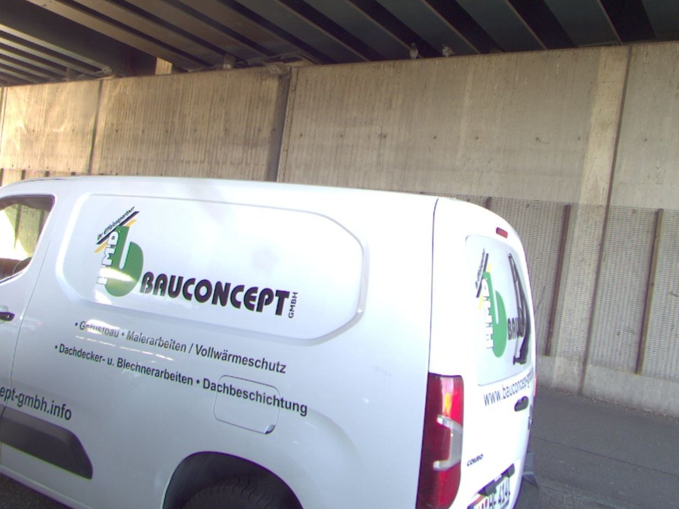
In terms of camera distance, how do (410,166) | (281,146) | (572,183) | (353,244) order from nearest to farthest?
(353,244), (572,183), (410,166), (281,146)

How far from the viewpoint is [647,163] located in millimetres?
7002

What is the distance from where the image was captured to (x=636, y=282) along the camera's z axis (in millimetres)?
6948

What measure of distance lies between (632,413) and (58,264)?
6503 millimetres

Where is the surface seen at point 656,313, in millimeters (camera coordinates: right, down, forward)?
(3925, 708, 6827)

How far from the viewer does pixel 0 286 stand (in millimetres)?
2783

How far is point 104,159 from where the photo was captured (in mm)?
12419

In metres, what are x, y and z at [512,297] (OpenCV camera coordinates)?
(0.71, 0.17, 2.25)

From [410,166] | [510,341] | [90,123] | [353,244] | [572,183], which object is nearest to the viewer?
[353,244]

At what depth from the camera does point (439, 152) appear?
840 cm

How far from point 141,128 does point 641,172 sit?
9.62 meters

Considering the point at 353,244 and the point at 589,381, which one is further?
the point at 589,381

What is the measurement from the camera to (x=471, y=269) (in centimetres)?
190

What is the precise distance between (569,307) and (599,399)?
3.91 ft

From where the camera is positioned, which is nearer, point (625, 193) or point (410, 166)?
point (625, 193)

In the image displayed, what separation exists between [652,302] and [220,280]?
20.9ft

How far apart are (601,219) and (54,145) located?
12.4 m

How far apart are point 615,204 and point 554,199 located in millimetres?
749

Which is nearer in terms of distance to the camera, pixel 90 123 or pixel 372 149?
pixel 372 149

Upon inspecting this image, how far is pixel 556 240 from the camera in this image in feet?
24.5

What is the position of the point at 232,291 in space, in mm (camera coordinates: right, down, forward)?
(-424, 140, 2130)

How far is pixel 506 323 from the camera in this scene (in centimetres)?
216

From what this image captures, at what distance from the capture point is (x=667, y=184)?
6.87 metres
